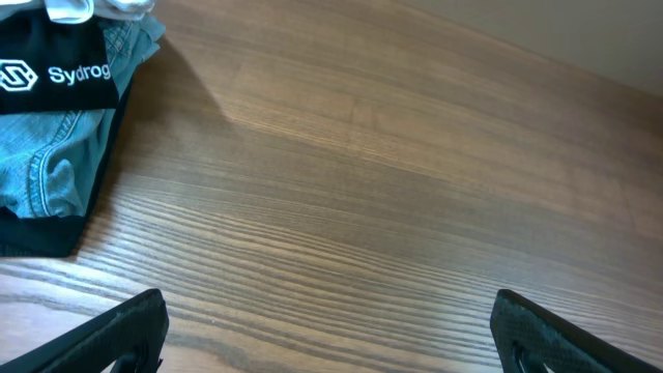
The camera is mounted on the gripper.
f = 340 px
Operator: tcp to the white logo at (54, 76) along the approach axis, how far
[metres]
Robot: Moving straight along its axis, the tool tip reaches the level of the white logo at (54, 76) after 0.209 metres.
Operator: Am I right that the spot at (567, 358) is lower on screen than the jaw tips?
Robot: Yes.
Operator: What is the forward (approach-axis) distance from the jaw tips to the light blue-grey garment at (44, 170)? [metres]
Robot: Depth-wise, along the approach, the light blue-grey garment at (44, 170) lies in front of the fingers by 0.168 metres.
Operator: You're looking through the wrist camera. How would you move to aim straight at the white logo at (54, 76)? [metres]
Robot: You point straight at the white logo at (54, 76) after moving 0.224 metres left and 0.035 metres up.
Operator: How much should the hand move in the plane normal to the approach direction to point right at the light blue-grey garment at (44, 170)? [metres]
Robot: The alignment correction needed for the light blue-grey garment at (44, 170) in the tool frame is 0.225 metres left and 0.030 metres down.
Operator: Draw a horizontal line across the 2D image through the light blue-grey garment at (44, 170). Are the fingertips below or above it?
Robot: In the 2D image, the fingertips are below the light blue-grey garment at (44, 170).
